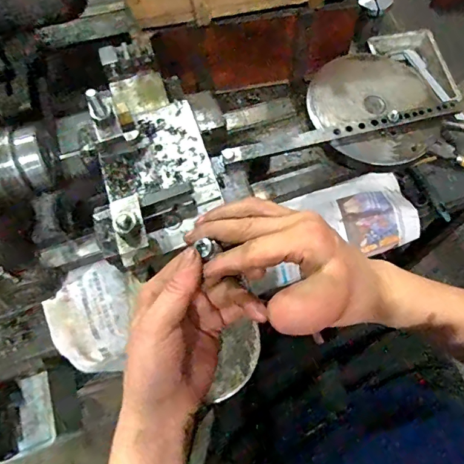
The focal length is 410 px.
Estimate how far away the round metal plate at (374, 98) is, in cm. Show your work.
Endpoints: (306, 103), (439, 103)
True span: about 18.8 cm
Apparent span = 439 - 306 = 133 px
Depth = focal length * true span / apparent span = 410 * 18.8 / 133 = 58.0 cm
